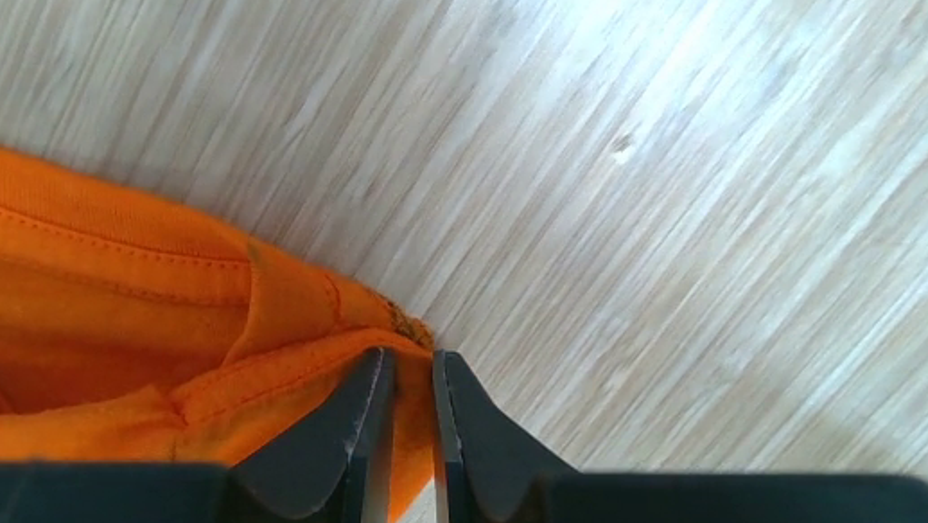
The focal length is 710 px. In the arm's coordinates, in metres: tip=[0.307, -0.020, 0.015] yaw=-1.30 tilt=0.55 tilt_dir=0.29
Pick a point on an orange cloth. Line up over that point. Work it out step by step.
Orange cloth: pixel (54, 313)
Where the gripper would land: (409, 371)
Error right in the image ≈ -0.072 m
Error up in the image ≈ 0.014 m
Image right, in the arm's axes = (cos(yaw), sin(yaw)) = (cos(-1.30), sin(-1.30)) = (0.267, -0.964)
Image up, in the arm's axes = (-sin(yaw), cos(yaw)) = (0.964, 0.267)
Move = error right × image right + error up × image up = -0.072 × (0.267, -0.964) + 0.014 × (0.964, 0.267) = (-0.006, 0.073) m
New position = tip + move = (0.307, -0.020) + (-0.006, 0.073) = (0.301, 0.053) m
Distance to move = √((-0.006)² + 0.073²) = 0.073 m
Lined up already (within 0.02 m)? 0.073 ≥ 0.02, so no
